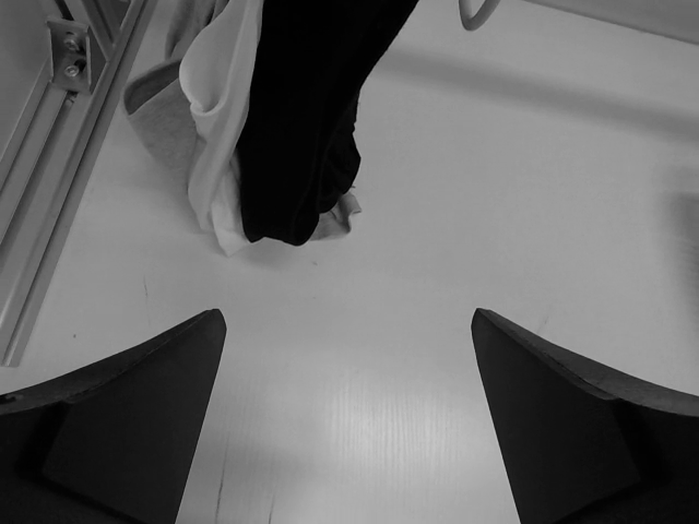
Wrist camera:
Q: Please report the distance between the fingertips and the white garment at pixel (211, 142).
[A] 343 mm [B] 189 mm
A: B
